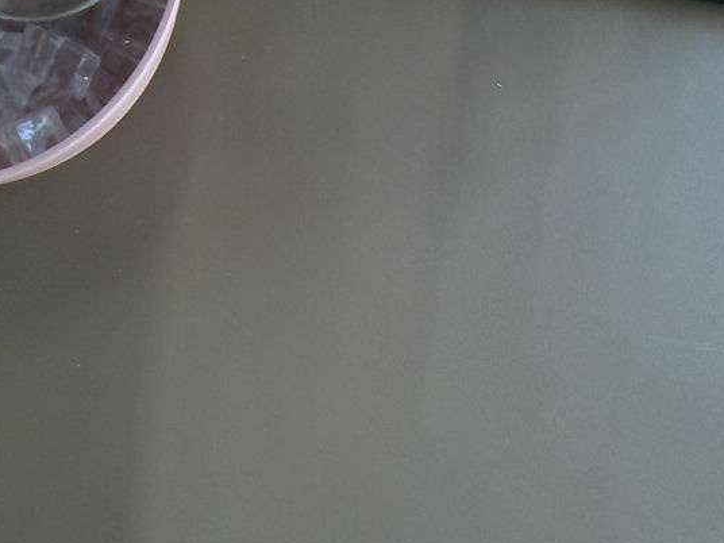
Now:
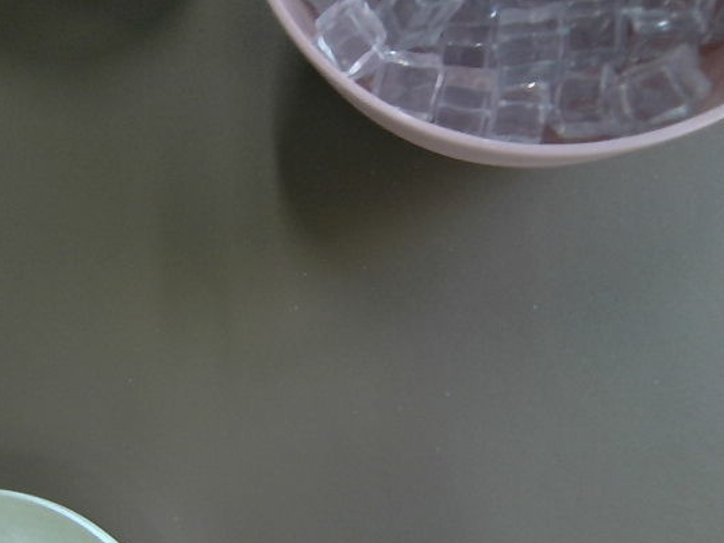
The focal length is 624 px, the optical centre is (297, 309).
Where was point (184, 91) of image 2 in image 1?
out of view
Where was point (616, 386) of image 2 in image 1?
[44, 363]
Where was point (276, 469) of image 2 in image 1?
out of view
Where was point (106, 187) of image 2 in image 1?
out of view
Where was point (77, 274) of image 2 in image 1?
out of view
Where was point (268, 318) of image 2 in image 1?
out of view
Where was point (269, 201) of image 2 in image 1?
out of view
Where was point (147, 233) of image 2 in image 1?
out of view
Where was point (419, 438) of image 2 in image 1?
out of view
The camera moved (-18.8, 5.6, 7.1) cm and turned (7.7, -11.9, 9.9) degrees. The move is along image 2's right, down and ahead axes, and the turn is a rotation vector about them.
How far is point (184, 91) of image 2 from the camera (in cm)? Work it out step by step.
In image 1: out of view, so can't triangulate
Estimated depth ≈ 30.2 cm
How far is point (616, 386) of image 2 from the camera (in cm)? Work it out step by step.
In image 1: (44, 363)
Lens distortion: small
Corrected for the turn = (44, 363) rotated by (-7.7, 11.9, -9.9) degrees = (200, 474)
Parallax in x = 200 - 616 = -416 px
Pixels from centre = 200 - 297 = -97 px
Depth = (focal length · move right - pixels from centre · move ahead) / parallax = (624 · (-18.8) - (-97) · 7.1) / (-416) = (-11731.2 - (-688.7)) / (-416) = -11042.5 / (-416) = 26.5 cm
